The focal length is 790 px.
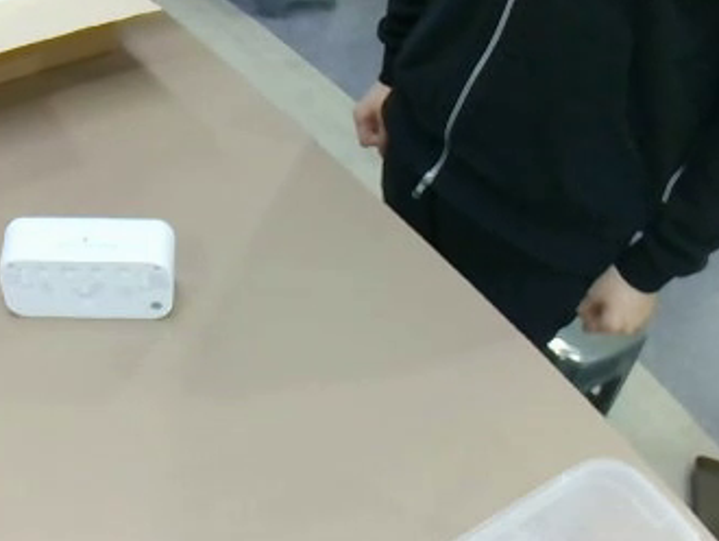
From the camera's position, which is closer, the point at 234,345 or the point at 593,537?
the point at 593,537

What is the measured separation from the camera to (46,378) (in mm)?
565

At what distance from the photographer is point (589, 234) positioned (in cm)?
80.3

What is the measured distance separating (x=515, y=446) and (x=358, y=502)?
5.54 inches

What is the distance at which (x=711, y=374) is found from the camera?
6.744ft

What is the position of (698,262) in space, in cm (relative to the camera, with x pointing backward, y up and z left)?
(-80.1, 1.6, -36.4)

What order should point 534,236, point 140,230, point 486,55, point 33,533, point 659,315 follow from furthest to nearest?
point 659,315, point 534,236, point 486,55, point 140,230, point 33,533

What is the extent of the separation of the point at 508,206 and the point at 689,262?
205 millimetres

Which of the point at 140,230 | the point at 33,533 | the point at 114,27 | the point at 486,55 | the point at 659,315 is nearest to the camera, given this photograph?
the point at 33,533

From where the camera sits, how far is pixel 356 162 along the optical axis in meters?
2.294

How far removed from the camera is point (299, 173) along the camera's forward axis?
2.587 feet

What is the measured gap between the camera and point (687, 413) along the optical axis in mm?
1932

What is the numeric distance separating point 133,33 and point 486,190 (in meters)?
0.473

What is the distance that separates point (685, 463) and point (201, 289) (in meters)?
1.543

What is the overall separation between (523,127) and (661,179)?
0.150 meters

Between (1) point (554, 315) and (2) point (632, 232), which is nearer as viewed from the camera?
(2) point (632, 232)

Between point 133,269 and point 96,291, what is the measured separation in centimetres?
3.8

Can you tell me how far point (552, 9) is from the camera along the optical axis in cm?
69.9

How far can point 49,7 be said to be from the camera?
2.436ft

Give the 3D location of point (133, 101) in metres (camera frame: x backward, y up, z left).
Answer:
(-0.831, 0.189, 0.242)

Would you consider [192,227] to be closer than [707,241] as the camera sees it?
Yes

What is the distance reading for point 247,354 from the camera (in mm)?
618

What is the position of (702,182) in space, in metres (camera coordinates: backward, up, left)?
(-0.729, 0.093, -0.337)
